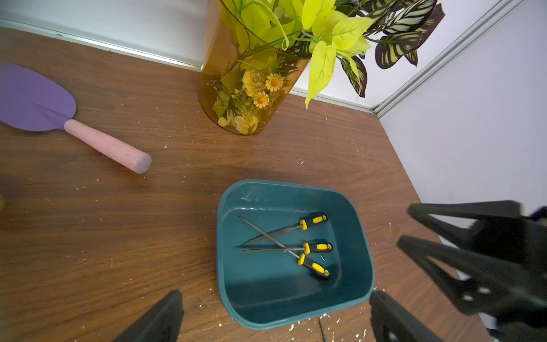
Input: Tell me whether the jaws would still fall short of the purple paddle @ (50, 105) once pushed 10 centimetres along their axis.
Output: Yep
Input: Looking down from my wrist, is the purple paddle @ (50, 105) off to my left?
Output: Yep
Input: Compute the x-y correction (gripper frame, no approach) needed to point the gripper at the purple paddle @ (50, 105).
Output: Left 28.0 centimetres; up 6.5 centimetres
